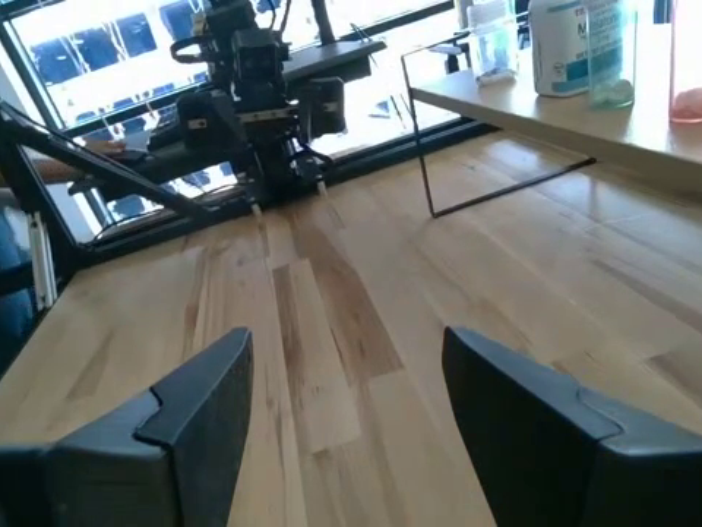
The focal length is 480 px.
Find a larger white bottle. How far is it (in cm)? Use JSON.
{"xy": [550, 43], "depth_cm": 29.5}
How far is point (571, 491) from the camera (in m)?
0.064
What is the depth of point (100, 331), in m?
0.538
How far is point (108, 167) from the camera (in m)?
0.688
